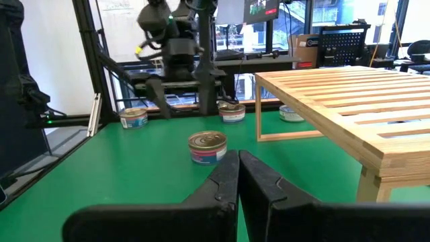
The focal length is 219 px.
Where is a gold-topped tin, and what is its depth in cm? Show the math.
Position in the image: (206, 147)
Edge pixels: (189, 149), (227, 145)
Apparent size = sqrt((227 - 189)**2 + (149 - 145)**2) = 38 px
Real size ~ 7.9 cm
Distance = focal length * real size / apparent size = 219 * 7.9 / 38 = 45.5 cm
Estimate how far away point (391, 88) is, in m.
0.290
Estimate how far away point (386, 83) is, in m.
0.319
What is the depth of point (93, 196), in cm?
39.0
